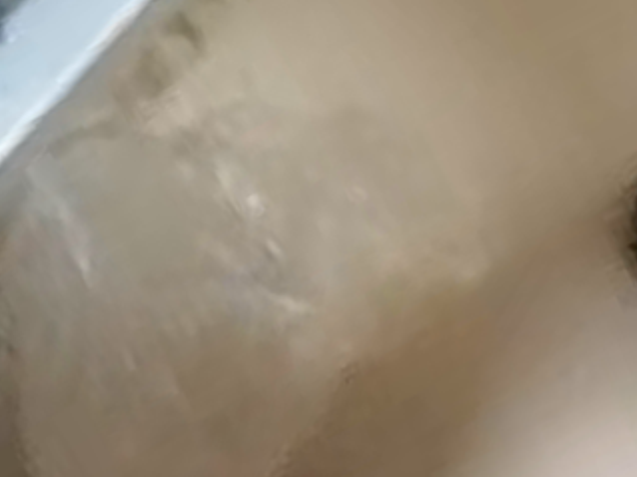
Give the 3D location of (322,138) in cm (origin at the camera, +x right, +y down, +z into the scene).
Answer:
(0.3, -6.8, 104.7)

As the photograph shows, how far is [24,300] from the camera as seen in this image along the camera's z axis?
933 millimetres

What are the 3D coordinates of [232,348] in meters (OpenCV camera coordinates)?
(-0.051, 0.066, 0.924)

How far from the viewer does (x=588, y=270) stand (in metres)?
1.076

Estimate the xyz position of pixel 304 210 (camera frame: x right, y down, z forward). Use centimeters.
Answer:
(-0.8, -1.7, 92.5)

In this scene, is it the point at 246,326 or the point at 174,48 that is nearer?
the point at 246,326

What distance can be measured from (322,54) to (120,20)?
10.41 inches

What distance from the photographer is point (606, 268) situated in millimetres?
1075

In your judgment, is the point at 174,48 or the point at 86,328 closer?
the point at 86,328

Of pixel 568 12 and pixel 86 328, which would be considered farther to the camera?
pixel 568 12

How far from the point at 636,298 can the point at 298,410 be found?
11.19 inches

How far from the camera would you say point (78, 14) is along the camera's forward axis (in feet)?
2.907

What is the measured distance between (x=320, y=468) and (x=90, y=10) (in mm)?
331

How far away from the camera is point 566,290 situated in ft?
3.511

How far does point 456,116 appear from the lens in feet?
3.668

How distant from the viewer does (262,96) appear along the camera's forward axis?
1078 millimetres

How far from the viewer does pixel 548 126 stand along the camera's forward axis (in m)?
1.122

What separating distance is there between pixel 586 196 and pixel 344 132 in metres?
0.182

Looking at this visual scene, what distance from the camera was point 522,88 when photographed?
44.58 inches

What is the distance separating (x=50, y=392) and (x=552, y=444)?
1.097 feet

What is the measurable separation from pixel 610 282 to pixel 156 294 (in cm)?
33.0
